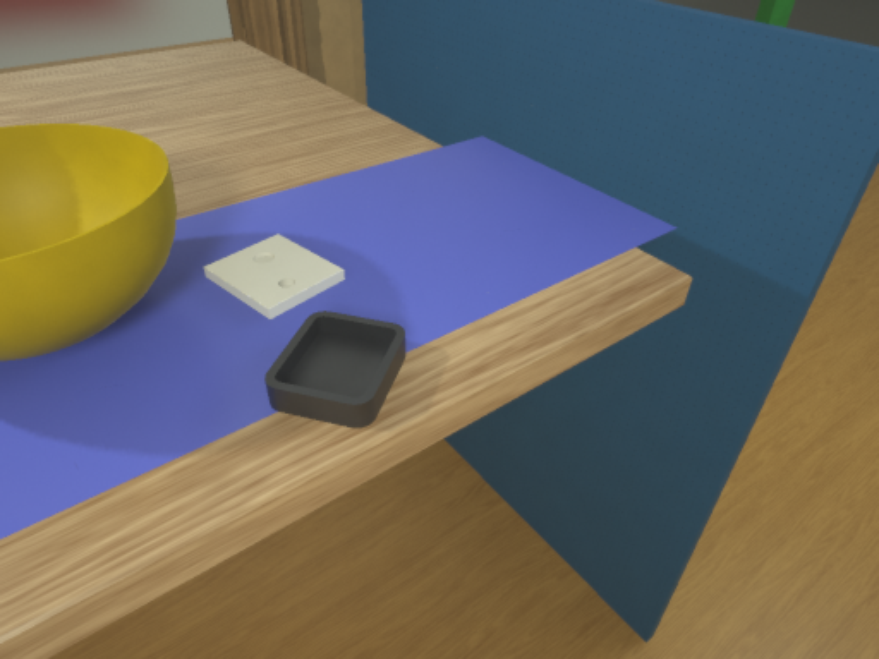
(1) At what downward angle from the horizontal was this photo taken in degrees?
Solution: 38 degrees
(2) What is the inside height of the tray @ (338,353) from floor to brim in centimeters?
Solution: 1.3 cm
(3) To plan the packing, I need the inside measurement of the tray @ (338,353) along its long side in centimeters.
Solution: 6.6 cm
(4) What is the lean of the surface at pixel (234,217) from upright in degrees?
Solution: 90 degrees
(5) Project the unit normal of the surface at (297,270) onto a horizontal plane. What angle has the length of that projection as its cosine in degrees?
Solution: 89 degrees
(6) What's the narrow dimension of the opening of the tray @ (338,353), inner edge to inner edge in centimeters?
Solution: 5.5 cm
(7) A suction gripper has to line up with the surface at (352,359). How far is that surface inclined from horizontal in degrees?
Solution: 0 degrees
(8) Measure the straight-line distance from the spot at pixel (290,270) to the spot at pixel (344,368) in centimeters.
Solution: 11.8 cm
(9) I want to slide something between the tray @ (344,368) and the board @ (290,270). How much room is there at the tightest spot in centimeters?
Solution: 3.7 cm
